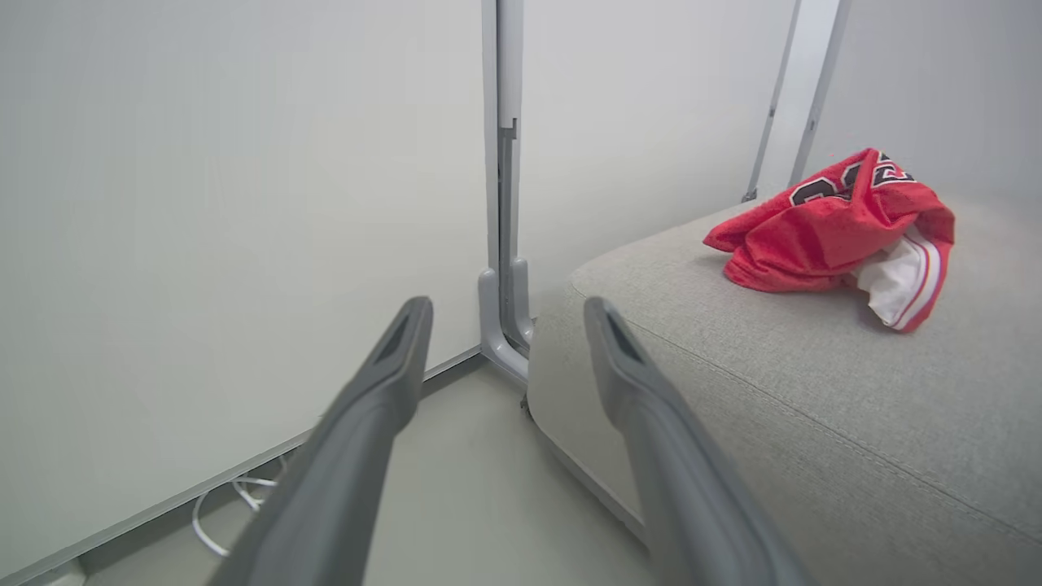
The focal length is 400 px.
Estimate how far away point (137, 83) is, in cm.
36.0
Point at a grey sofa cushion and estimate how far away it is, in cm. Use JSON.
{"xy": [873, 422], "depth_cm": 28.0}
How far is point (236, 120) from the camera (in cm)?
42.2
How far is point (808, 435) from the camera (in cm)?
29.5
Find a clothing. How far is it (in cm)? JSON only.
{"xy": [855, 229], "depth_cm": 33.6}
